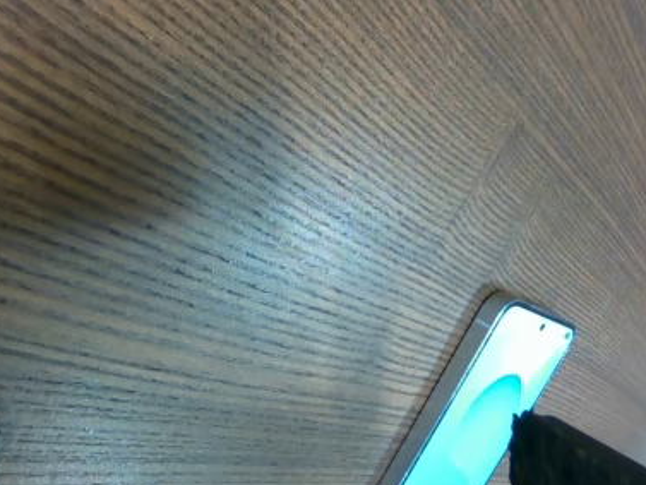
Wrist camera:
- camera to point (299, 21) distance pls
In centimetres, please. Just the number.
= 10.3
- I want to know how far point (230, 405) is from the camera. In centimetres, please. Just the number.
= 13.2
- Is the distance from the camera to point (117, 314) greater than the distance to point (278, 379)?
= no
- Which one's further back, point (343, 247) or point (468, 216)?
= point (468, 216)
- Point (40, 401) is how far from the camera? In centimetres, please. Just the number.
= 9.7
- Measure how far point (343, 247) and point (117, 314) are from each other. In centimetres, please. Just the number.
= 5.7
